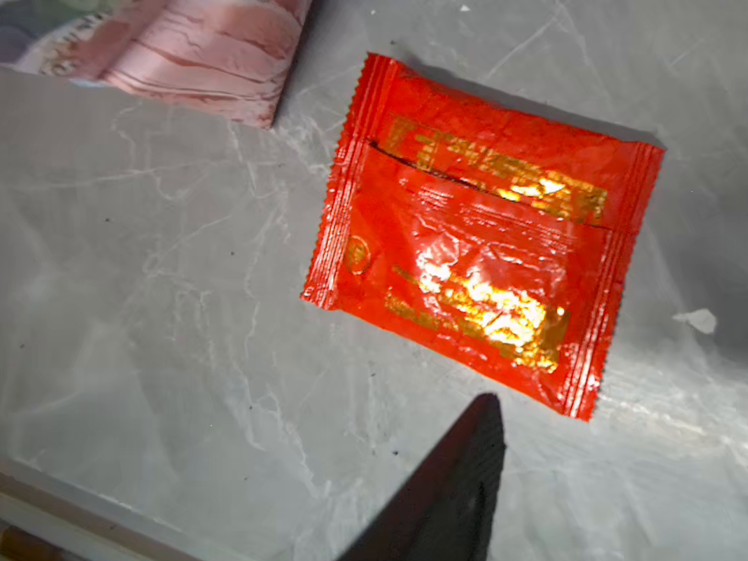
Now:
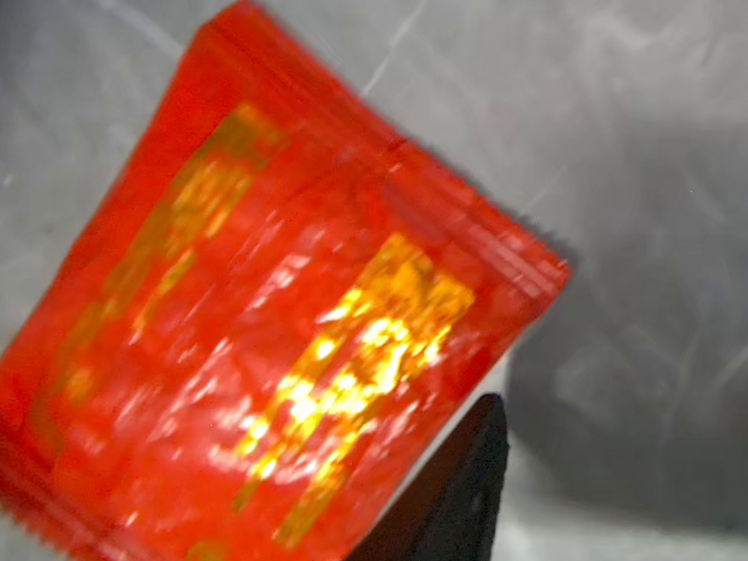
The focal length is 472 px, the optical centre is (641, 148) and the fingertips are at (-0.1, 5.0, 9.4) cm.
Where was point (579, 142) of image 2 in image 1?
[730, 8]
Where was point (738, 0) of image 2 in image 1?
out of view
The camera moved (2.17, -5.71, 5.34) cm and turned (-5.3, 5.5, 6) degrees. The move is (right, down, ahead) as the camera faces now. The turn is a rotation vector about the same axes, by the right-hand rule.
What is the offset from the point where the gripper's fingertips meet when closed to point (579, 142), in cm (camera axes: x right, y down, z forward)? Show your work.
Match in image 1: (730, 8)
Lens distortion: small
Without the rotation = (730, 8) rotated by (5.3, -5.5, -6) degrees = (668, -45)
Parallax in y = -45 - 142 = -187 px
Pixels from centre = -45 - 148 = -193 px
Depth = (focal length * move down - pixels from centre * move ahead) / parallax = (472 * (-5.71) - (-193) * 5.34) / (-187) = (-2695.12 - (-1030.62)) / (-187) = -1664.5 / (-187) = 8.9 cm
Right of the camera = (x - centre x) * depth / focal length = (579 - 641) * 8.9 / 472 = -1.2 cm
Down from the camera = (y - centre y) * depth / focal length = (142 - 148) * 8.9 / 472 = -0.1 cm
From the fingertips = (right, down, depth) - fingertips = (-1.2, -0.1, 8.9) - (-0.1, 5.0, 9.4) = (-1.1, -5.1, -0.5) cm
Between the fingers? no
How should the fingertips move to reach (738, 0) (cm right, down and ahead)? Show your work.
Match in image 1: out of view, so can't triangulate
Estimated depth ≈ 9.2 cm
Right of the camera ≈ 1.9 cm
Down from the camera ≈ -2.7 cm
From the fingertips = (right, down, depth) - fingertips = (1.9, -2.7, 9.2) - (-0.1, 5.0, 9.4) = (2.0, -7.7, -0.2) cm
Between the fingers? no
